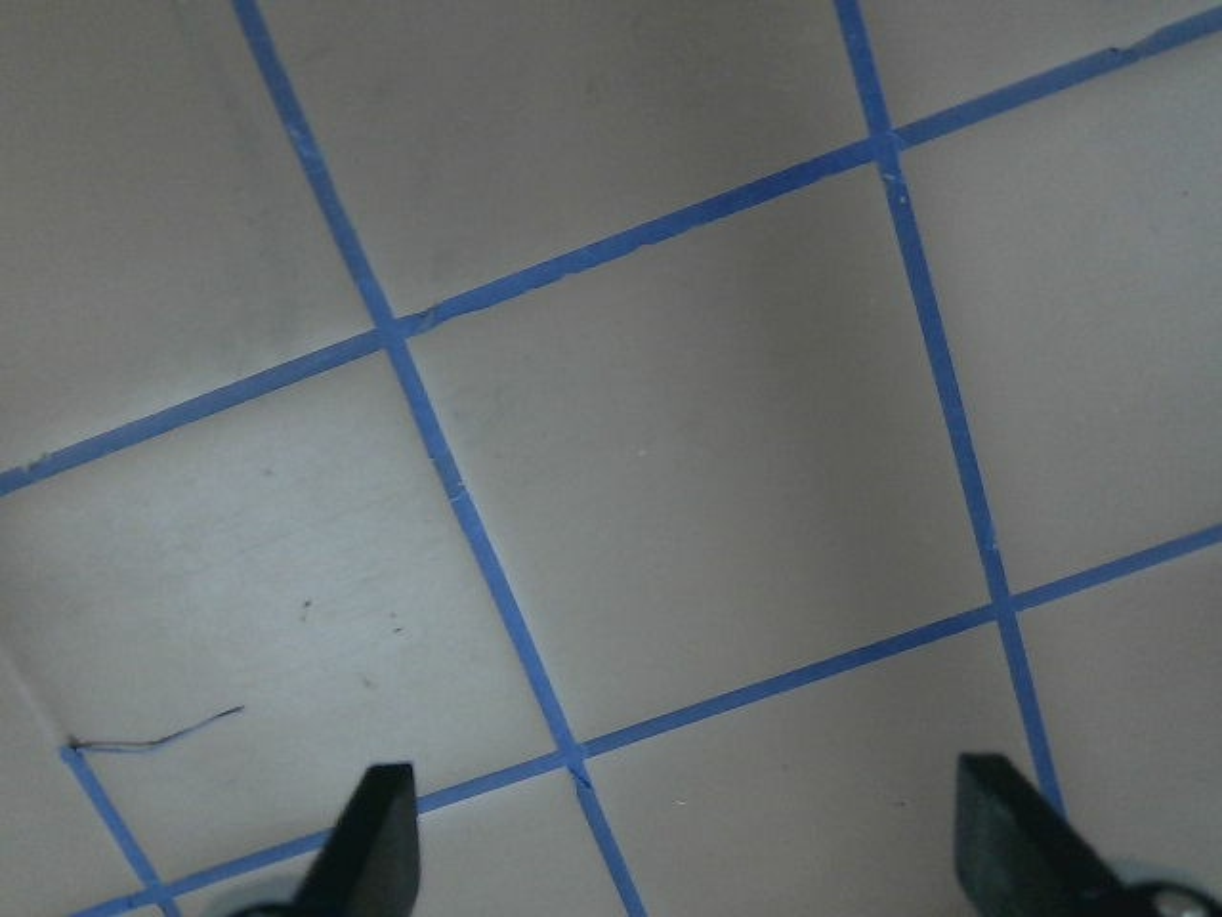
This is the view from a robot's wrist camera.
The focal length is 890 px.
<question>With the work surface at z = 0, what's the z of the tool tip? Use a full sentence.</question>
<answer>To bring its tips level with the work surface, the hand must descend 27.8 centimeters.</answer>
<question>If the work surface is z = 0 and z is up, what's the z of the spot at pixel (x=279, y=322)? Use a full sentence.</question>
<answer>The spot at pixel (x=279, y=322) is 0.0 centimeters above the work surface.</answer>
